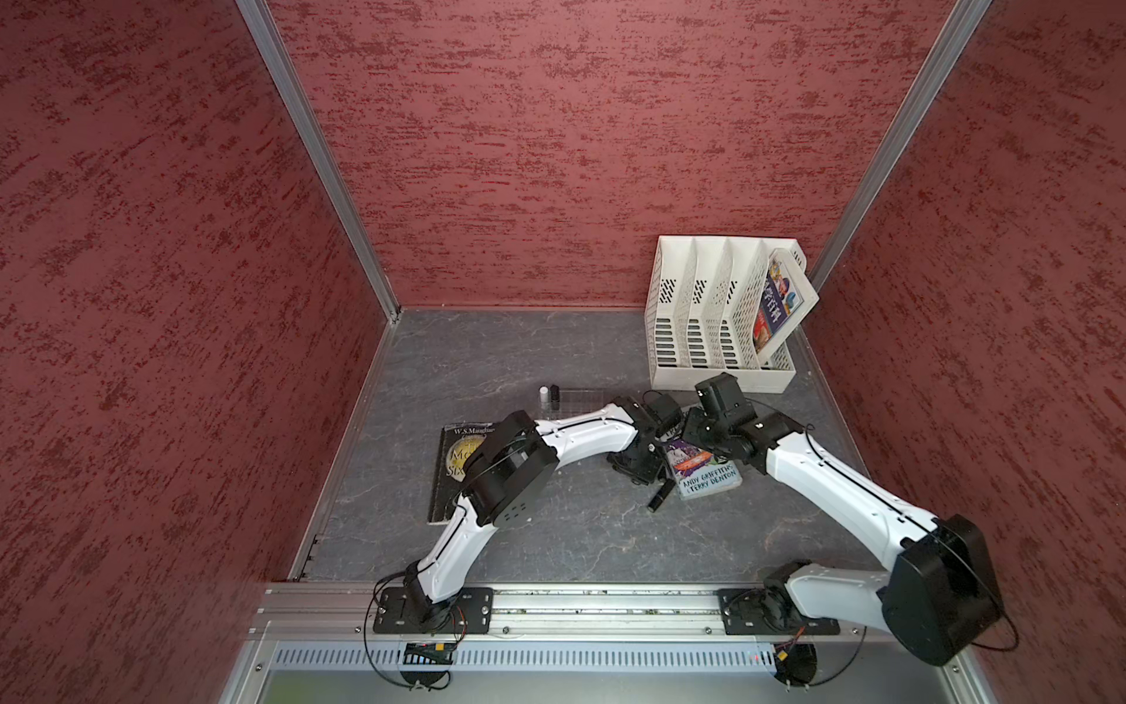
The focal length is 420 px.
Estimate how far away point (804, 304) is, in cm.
92.6
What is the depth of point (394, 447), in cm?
95.8
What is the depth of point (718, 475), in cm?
89.0
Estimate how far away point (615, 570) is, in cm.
80.3
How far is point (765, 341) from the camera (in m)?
1.027
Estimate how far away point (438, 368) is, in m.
1.105
